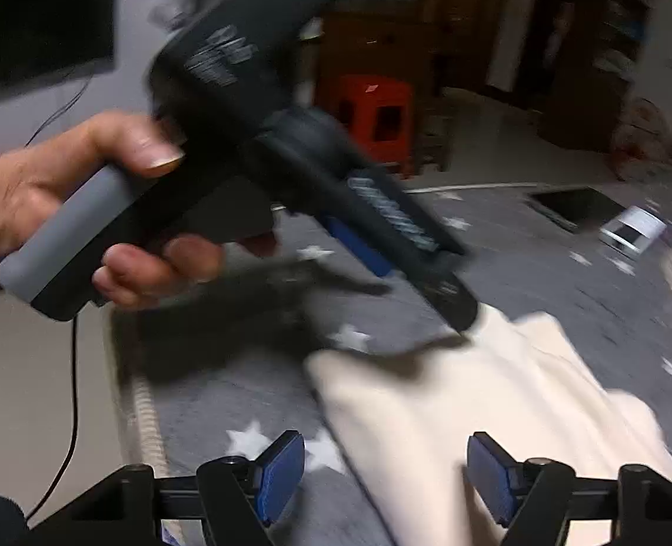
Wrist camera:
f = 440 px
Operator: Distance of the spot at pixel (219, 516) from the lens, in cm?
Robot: 6.9 centimeters.
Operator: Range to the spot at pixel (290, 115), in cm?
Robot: 14.2 centimeters.
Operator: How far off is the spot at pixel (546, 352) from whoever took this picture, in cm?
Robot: 24.8 centimeters.
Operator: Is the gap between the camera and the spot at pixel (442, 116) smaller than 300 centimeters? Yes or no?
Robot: Yes.
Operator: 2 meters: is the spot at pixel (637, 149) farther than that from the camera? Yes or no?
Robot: Yes.
